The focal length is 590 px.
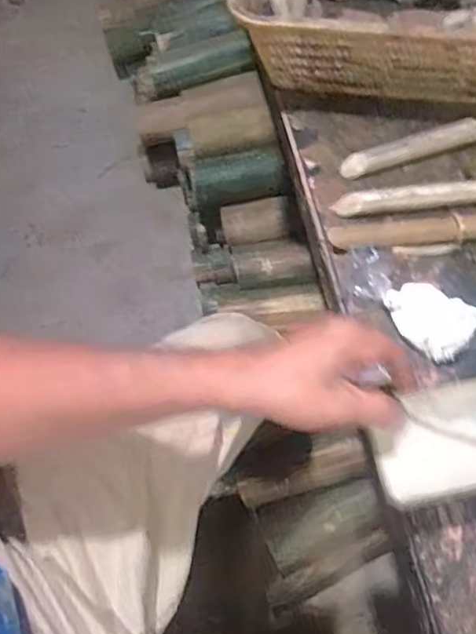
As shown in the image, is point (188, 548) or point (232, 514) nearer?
point (188, 548)

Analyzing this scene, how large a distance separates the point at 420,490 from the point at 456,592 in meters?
0.08

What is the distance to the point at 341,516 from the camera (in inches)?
32.86

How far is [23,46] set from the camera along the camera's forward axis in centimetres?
132.4

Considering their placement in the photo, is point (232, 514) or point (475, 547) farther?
point (232, 514)

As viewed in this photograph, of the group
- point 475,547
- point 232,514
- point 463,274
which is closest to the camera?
point 475,547

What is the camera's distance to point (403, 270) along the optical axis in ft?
1.73

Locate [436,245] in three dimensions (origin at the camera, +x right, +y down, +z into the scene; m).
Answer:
(0.182, -0.065, 0.534)

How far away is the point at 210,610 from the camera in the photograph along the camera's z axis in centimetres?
91.8

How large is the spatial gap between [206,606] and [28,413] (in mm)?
658

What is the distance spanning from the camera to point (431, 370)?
48.3 cm

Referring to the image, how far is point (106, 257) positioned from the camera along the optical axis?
4.217 ft

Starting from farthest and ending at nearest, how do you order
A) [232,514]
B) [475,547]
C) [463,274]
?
[232,514] → [463,274] → [475,547]

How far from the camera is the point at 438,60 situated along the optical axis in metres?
0.55

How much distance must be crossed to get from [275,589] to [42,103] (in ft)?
3.72

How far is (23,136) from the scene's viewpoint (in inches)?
54.62

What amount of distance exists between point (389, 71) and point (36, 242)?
928 mm

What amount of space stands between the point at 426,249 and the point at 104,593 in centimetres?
40.5

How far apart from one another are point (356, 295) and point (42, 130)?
1.10 meters

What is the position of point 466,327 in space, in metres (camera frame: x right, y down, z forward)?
(0.198, 0.009, 0.505)

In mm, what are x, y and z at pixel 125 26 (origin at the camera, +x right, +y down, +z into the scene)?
(-231, -608, 1252)

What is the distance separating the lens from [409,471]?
1.385 ft

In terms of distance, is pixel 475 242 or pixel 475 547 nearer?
pixel 475 547
